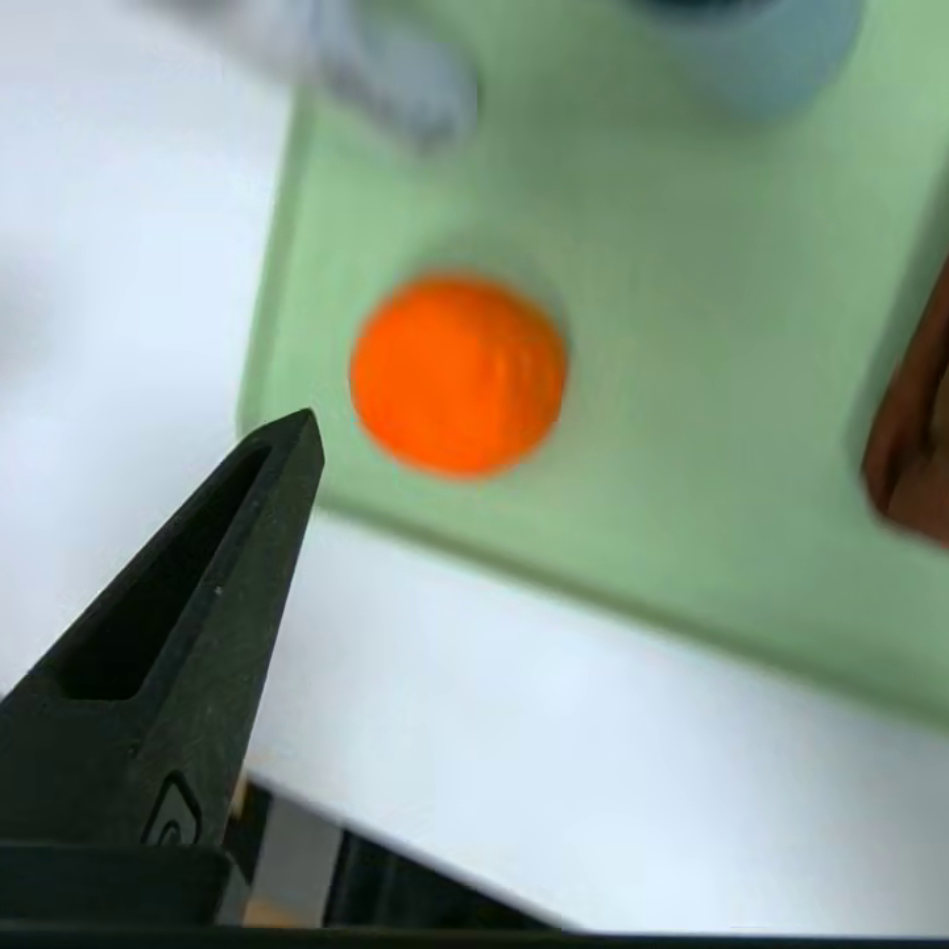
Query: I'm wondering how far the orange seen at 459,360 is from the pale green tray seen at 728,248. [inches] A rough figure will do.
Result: Best guess: 4 inches.
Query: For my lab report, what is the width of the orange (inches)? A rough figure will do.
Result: Around 3 inches, I'd say.
